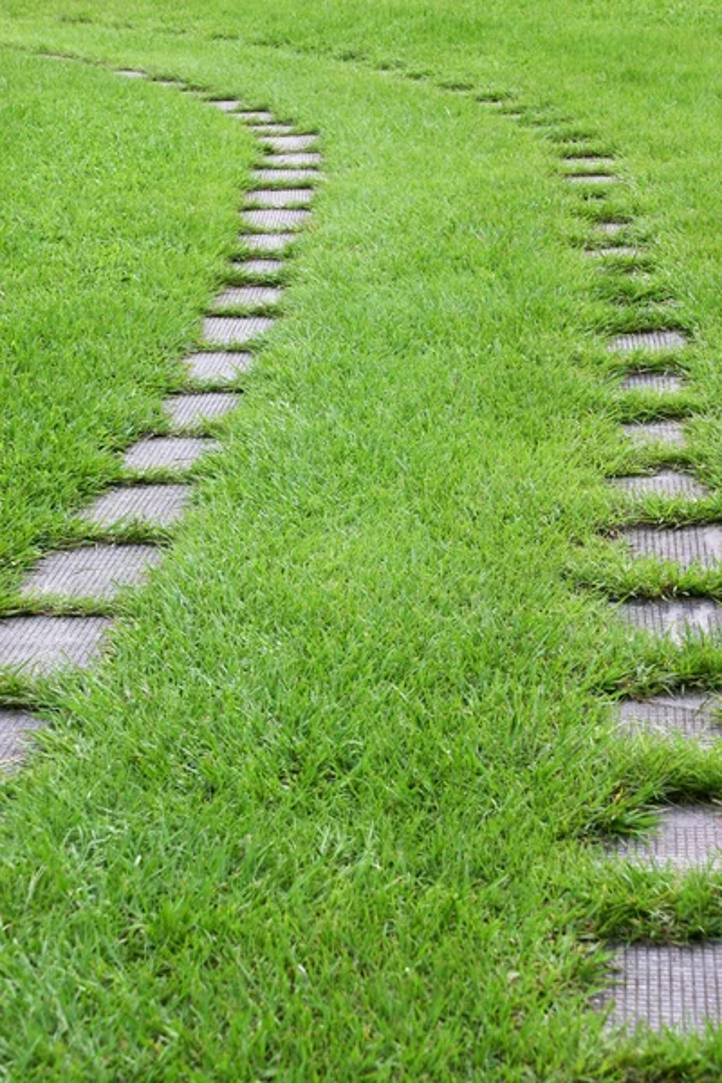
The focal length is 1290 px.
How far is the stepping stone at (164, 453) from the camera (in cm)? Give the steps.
Endpoints: (125, 454), (213, 449)
True span ≈ 21.0 cm
Apparent span = √((213 - 125)² + (454 - 449)²) = 88 px
Depth = focal length · true span / apparent span = 1290 · 21.0 / 88 = 307.8 cm
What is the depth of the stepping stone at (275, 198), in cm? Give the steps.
Endpoints: (245, 198), (312, 197)
True span ≈ 26.8 cm
Apparent span = √((312 - 245)² + (198 - 197)²) = 67 px
Depth = focal length · true span / apparent span = 1290 · 26.8 / 67 = 516.0 cm
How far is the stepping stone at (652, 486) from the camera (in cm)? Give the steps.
Endpoints: (613, 482), (701, 485)
True span ≈ 18.9 cm
Apparent span = √((701 - 613)² + (485 - 482)²) = 88 px
Depth = focal length · true span / apparent span = 1290 · 18.9 / 88 = 277.1 cm
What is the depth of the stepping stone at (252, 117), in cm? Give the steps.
Endpoints: (236, 116), (273, 117)
True span ≈ 18.9 cm
Apparent span = √((273 - 236)² + (117 - 116)²) = 37 px
Depth = focal length · true span / apparent span = 1290 · 18.9 / 37 = 658.9 cm
